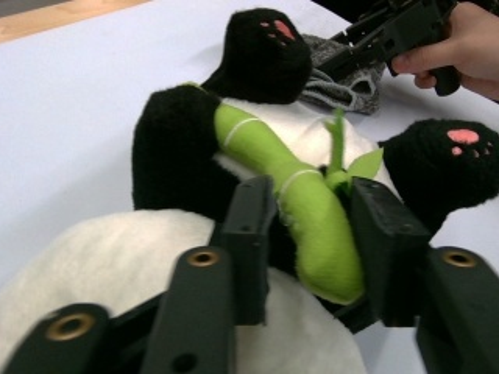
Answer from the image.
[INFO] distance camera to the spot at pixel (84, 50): 0.327m
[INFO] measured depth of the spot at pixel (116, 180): 0.245m
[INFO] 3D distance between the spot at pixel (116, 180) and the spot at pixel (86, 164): 0.025m
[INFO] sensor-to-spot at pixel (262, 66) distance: 0.179m
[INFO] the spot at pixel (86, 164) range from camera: 0.249m
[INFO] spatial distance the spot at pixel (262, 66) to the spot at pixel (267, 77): 0.006m
